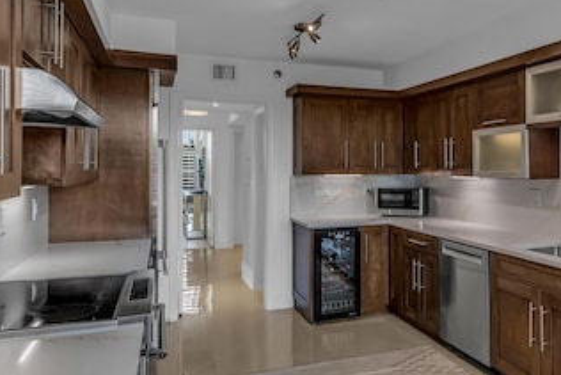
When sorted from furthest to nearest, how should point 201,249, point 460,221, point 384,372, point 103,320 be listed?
point 201,249 > point 460,221 > point 384,372 > point 103,320

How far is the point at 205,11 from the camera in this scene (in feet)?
12.2

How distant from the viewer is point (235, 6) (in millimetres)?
3578

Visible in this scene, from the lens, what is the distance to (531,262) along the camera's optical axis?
9.90 ft

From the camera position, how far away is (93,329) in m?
1.94

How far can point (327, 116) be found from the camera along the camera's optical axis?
16.8ft

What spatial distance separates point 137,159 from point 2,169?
8.29ft

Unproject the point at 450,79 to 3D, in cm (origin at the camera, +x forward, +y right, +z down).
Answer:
(418, 143, -91)

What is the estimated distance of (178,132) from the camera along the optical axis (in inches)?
203

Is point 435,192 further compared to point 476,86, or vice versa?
point 435,192

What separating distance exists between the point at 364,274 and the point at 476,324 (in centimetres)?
149

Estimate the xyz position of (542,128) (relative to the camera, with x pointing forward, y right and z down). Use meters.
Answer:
(3.45, 1.86, -0.42)

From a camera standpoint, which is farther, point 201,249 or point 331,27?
point 201,249

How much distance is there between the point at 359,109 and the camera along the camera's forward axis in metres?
5.20

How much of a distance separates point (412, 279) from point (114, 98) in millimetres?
2819

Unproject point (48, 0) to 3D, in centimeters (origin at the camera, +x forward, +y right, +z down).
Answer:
(218, -88, -74)

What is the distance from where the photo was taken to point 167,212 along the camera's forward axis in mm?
5074

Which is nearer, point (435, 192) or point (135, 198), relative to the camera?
point (135, 198)

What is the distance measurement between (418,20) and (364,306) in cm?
270

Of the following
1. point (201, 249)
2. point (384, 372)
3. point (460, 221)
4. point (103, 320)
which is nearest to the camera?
point (103, 320)

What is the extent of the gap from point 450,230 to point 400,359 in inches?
44.7

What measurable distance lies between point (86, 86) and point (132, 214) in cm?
98

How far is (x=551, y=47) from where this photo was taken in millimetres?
3044
